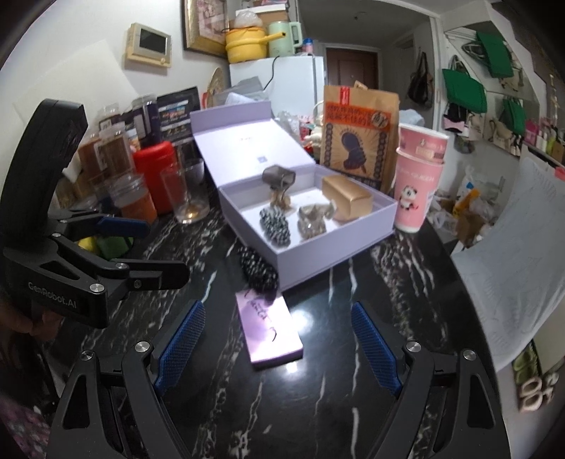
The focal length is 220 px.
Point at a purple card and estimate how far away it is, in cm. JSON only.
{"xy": [273, 341], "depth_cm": 19.0}
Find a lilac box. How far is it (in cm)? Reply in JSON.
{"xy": [240, 141], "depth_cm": 46.6}
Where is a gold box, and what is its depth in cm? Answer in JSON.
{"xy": [354, 201], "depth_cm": 30.6}
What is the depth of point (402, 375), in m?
0.061
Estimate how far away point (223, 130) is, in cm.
48.4
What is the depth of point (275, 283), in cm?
23.2
